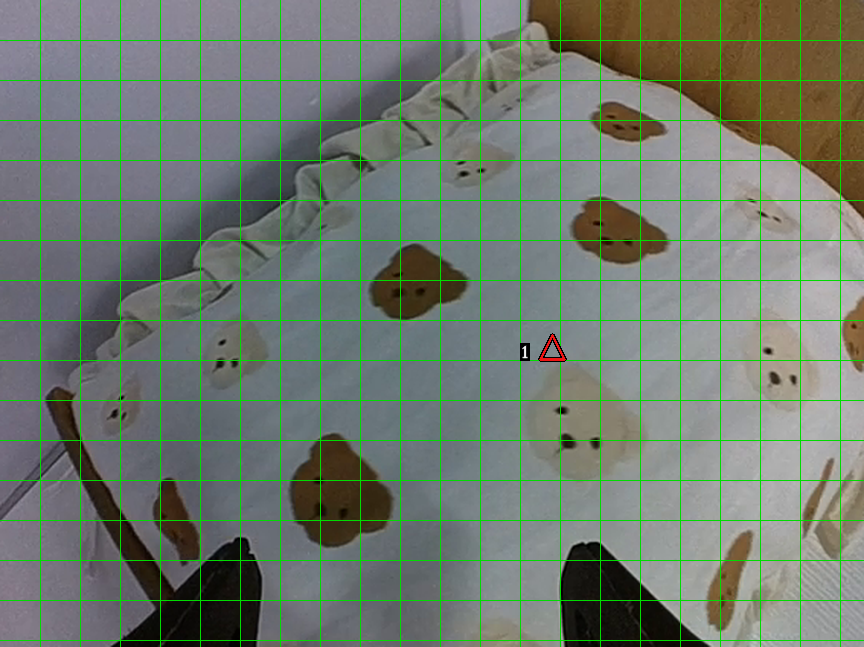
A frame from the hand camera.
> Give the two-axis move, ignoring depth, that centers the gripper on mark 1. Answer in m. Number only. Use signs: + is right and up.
[+0.046, +0.003]
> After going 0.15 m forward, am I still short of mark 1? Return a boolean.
false
